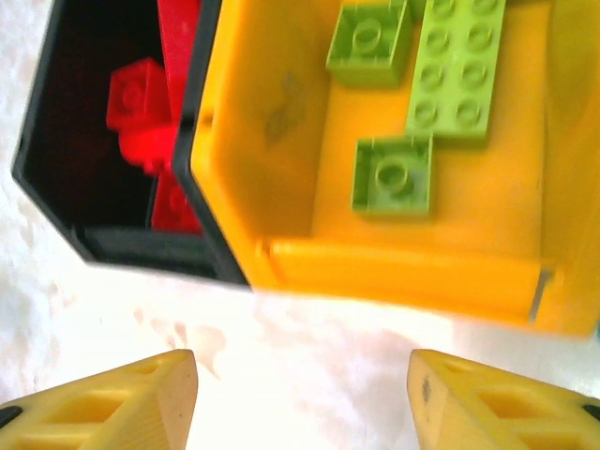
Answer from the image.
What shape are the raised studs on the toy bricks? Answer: Round
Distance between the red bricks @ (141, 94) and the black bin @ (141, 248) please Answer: I get 88 mm.
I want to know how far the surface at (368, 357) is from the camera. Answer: It's roughly 165 mm from the lens.
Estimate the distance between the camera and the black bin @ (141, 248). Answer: It's about 187 mm away.
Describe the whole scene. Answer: Two open bins, one black and one orange-yellow, sit side by side on a pale, mottled surface. The black bin holds red toy bricks and the orange-yellow one holds green toy bricks. Two yellow gripper fingers reach in from the bottom corners of the view.
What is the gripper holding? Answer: Nothing
